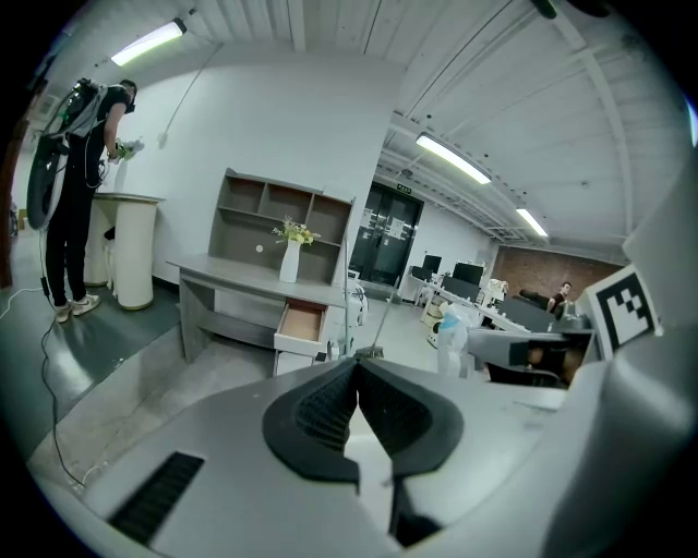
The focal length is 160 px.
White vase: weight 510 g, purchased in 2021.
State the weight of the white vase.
The white vase weighs 510 g.
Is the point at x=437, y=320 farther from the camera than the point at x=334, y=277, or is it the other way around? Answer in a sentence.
Of the point at x=437, y=320 and the point at x=334, y=277, the one farther from the camera is the point at x=437, y=320.
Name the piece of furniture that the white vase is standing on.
The grey desk with shelves
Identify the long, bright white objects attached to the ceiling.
Strip lights
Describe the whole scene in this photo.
A wide fisheye view shows an indoor office-like space with white walls, a ribbed white ceiling and bright strip lights. A grey desk with a shelf hutch stands in the middle, a person wearing a backpack stands at the left, and desks with monitors fill the right side. Dark gripper jaws are in the foreground.
